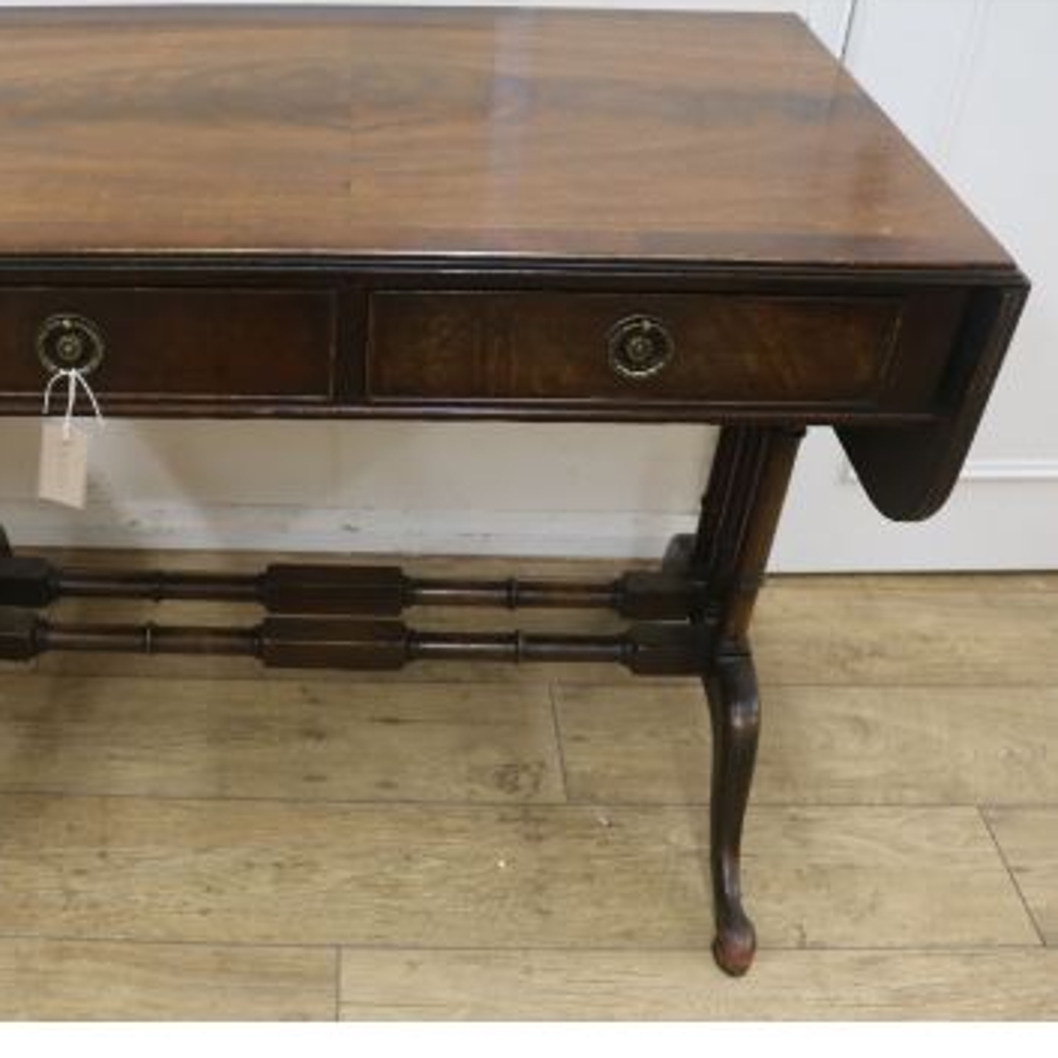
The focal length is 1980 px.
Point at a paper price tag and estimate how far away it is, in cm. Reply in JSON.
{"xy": [64, 463], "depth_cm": 138.4}
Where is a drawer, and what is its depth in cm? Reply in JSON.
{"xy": [639, 346], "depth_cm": 133.2}
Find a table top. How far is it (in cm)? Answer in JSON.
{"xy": [355, 142], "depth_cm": 140.1}
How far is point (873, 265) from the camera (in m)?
1.283
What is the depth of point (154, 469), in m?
2.023
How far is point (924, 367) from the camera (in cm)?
134.0
